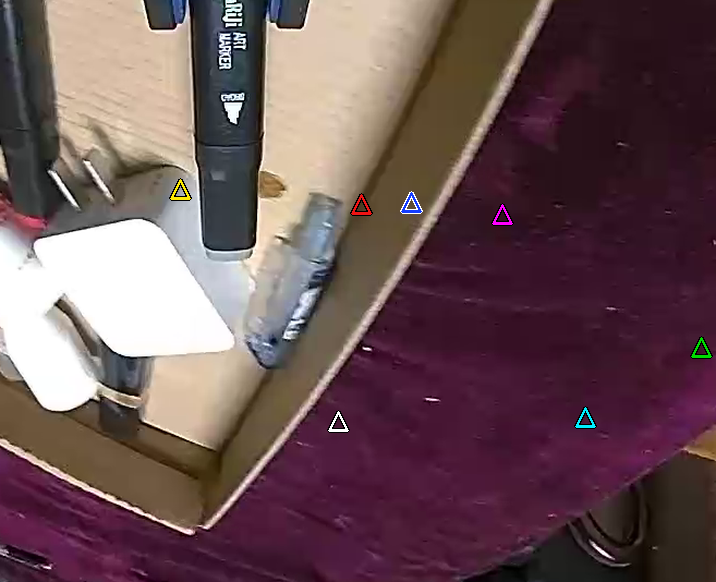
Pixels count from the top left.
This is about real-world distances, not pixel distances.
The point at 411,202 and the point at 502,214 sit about 38 mm from each other.
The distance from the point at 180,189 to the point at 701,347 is 155 mm.
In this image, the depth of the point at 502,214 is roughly 161 mm.
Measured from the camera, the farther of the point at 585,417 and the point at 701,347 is the point at 585,417.
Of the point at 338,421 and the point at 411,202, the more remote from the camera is the point at 338,421.
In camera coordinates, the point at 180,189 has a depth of 166 mm.
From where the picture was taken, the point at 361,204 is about 166 mm away.
